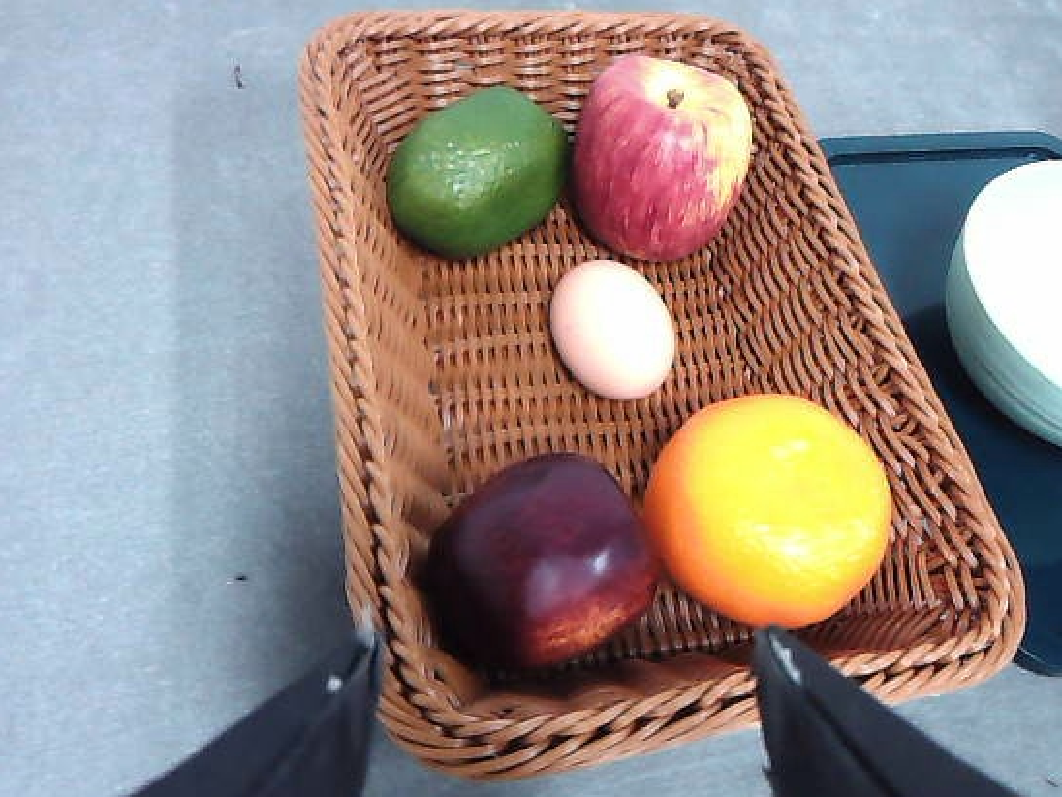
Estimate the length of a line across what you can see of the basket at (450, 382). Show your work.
Actual size ≈ 19.7 cm
Edge pixels: (336, 417), (890, 303)
Apparent size = √((890 − 336)² + (417 − 303)²) = 566 px
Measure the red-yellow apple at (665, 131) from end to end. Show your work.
Actual size ≈ 7.5 cm
Edge pixels: (641, 256), (679, 62)
Apparent size = √((679 − 641)² + (256 − 62)²) = 198 px
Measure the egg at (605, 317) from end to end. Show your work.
Actual size ≈ 5.5 cm
Edge pixels: (579, 265), (644, 395)
Apparent size = √((644 − 579)² + (395 − 265)²) = 145 px
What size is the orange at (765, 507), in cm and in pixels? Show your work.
Actual size ≈ 7.4 cm
Edge pixels: (660, 454), (879, 564)
Apparent size = √((879 − 660)² + (564 − 454)²) = 245 px
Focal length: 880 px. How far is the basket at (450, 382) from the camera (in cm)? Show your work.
Depth = focal length × actual size / apparent size = 880 × 19.7 / 566 = 30.6 cm
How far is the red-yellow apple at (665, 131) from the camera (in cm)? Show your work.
Depth = focal length × actual size / apparent size = 880 × 7.5 / 198 = 33.3 cm
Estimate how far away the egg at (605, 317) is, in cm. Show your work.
Depth = focal length × actual size / apparent size = 880 × 5.5 / 145 = 33.4 cm
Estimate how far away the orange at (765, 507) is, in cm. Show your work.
Depth = focal length × actual size / apparent size = 880 × 7.4 / 245 = 26.6 cm
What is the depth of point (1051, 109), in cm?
49.9
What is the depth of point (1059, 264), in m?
0.402
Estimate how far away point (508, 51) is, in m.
0.372
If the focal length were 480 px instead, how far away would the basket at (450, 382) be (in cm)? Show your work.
Depth = focal length × actual size / apparent size = 480 × 19.7 / 566 = 16.7 cm
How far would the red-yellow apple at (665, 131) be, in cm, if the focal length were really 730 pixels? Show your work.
Depth = focal length × actual size / apparent size = 730 × 7.5 / 198 = 27.7 cm
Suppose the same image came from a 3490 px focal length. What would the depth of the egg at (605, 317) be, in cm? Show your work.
Depth = focal length × actual size / apparent size = 3490 × 5.5 / 145 = 132.4 cm
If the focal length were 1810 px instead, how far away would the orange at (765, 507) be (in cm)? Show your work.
Depth = focal length × actual size / apparent size = 1810 × 7.4 / 245 = 54.7 cm
